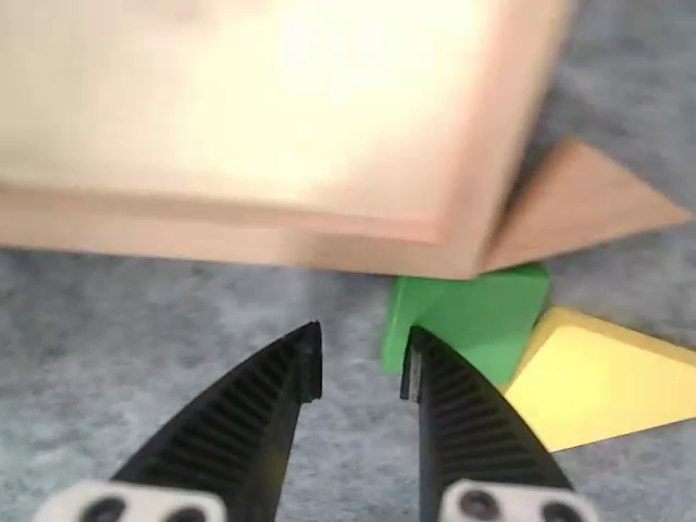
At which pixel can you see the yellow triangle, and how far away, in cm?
<608, 375>, 13.1 centimetres
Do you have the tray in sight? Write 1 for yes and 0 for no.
1
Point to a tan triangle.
<575, 200>
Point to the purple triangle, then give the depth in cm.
I can't answer that: there isn't a purple triangle in the photo.
